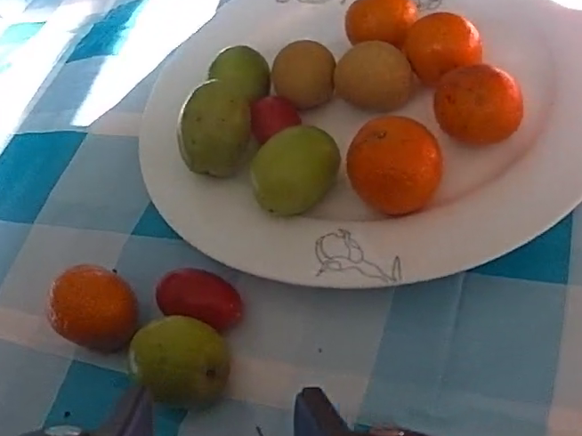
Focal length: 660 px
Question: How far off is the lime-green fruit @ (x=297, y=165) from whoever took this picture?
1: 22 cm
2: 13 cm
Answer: 1: 22 cm

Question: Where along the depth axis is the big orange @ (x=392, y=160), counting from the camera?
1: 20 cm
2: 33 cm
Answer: 1: 20 cm

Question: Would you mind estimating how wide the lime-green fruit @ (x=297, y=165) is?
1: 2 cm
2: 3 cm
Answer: 2: 3 cm

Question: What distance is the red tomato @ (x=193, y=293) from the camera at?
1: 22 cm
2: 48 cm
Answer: 1: 22 cm

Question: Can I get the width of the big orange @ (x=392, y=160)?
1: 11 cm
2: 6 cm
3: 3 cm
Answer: 3: 3 cm

